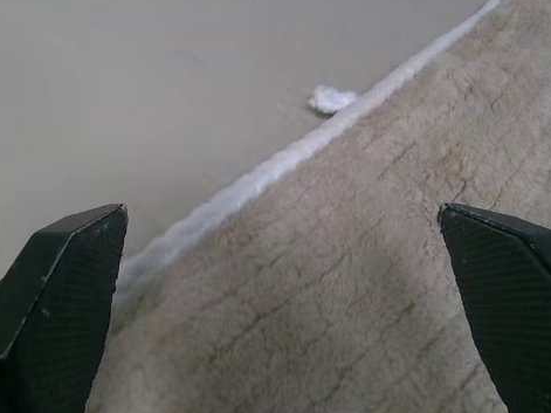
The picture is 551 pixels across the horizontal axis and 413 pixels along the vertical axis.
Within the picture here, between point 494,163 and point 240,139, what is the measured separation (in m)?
0.093

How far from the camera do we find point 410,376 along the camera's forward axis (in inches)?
4.50

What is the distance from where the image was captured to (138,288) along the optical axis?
0.396ft

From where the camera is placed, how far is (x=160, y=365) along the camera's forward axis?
107mm

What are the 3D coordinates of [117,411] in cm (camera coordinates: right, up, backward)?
(-3.5, -4.6, -10.2)

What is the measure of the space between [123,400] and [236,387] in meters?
0.026

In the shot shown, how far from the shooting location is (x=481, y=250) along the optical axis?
0.296 feet

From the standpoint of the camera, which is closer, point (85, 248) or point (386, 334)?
point (85, 248)

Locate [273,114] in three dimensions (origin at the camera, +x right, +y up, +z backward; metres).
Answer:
(-0.001, 0.040, -0.196)

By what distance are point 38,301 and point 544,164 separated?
17.0cm

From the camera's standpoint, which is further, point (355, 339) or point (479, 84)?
point (479, 84)

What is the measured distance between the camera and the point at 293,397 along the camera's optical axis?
4.26 inches

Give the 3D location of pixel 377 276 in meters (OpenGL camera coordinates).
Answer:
(0.028, -0.019, -0.130)

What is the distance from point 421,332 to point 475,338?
29 millimetres

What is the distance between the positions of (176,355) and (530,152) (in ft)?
0.472

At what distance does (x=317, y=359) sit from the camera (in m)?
0.114

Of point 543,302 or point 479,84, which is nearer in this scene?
point 543,302

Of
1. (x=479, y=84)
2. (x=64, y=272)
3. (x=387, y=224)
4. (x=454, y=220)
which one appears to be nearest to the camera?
(x=64, y=272)

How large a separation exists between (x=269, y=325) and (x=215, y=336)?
0.014 m

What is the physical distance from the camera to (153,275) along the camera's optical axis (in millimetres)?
124

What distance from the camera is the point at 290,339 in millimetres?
116

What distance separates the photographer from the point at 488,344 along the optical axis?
0.088 m

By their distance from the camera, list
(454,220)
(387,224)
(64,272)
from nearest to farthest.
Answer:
1. (64,272)
2. (454,220)
3. (387,224)
